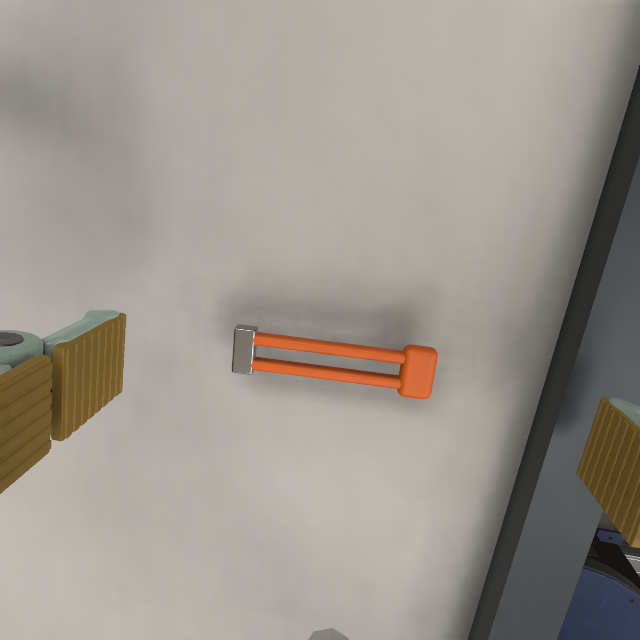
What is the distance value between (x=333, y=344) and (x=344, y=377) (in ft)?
0.048

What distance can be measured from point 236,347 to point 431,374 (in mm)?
80

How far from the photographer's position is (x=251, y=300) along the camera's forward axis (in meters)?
0.238

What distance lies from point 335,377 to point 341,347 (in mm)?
13

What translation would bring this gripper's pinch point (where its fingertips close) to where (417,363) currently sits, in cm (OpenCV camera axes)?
(2.7, -1.0, 1.1)

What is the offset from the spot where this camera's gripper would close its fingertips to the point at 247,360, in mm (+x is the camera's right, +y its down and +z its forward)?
(-42, -11, 18)

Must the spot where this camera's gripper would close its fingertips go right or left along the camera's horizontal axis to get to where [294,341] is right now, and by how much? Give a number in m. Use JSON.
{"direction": "left", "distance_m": 0.023}

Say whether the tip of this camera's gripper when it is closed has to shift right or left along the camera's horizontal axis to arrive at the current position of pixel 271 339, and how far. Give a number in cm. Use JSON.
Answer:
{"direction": "left", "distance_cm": 3.2}

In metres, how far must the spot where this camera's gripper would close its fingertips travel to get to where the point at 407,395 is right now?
0.028

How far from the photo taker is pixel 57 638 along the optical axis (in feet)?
0.988

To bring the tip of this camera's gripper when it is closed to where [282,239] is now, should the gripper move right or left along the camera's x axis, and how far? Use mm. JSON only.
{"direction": "left", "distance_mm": 28}

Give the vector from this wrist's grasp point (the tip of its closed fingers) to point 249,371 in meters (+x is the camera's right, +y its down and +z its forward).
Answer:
(-0.042, -0.006, 0.019)

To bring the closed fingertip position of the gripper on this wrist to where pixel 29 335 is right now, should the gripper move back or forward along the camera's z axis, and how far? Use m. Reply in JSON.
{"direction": "back", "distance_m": 0.039}

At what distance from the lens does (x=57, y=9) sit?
211 millimetres

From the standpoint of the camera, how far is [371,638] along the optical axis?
0.930 ft

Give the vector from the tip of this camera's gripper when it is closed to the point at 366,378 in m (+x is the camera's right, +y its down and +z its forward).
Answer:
(0.007, -0.004, 0.016)

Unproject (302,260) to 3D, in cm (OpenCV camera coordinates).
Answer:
(-0.8, -2.6, 23.1)

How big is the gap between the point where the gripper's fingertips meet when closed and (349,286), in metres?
0.051

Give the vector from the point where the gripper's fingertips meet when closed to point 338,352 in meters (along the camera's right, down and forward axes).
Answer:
(-0.005, -0.014, 0.013)

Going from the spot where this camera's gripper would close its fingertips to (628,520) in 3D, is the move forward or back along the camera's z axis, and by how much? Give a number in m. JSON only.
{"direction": "back", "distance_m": 0.037}
